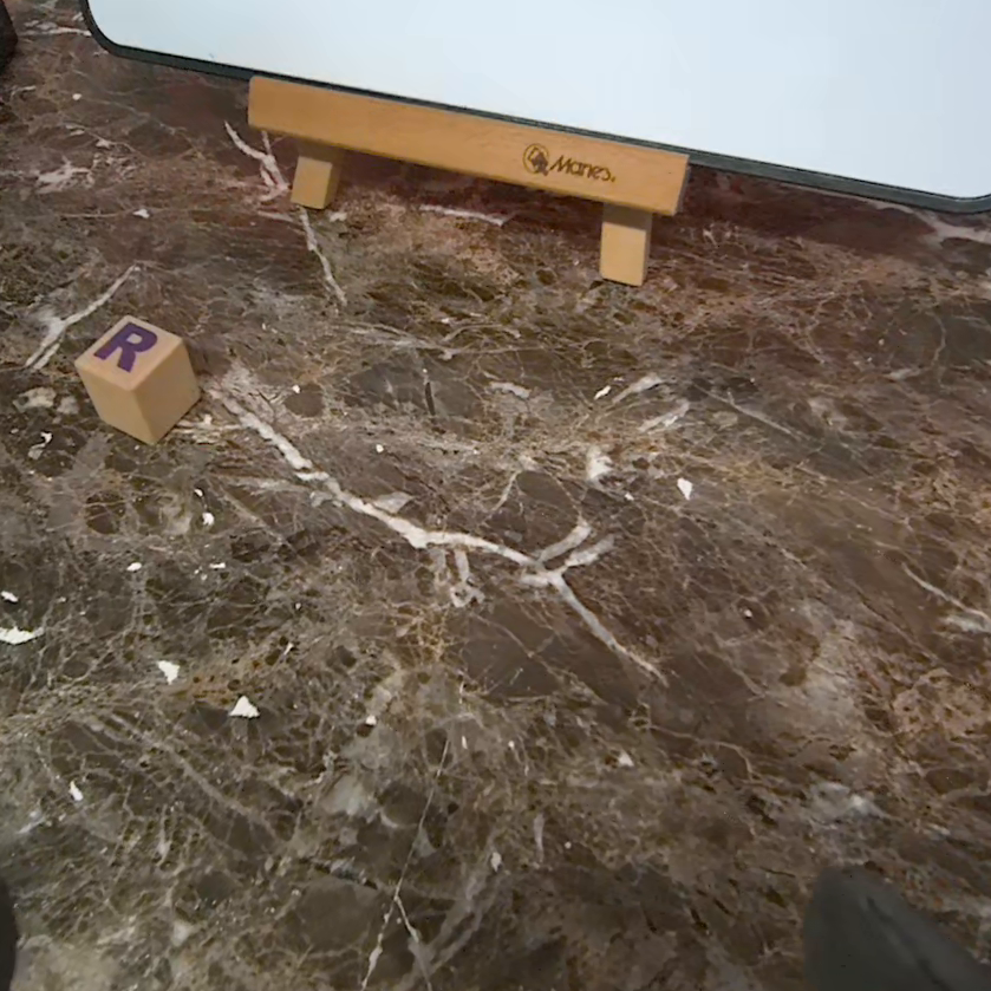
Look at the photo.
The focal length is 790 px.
Operator: In this image, is the letter block seen at 135,369 narrower than 0.018 metres?
Robot: No.
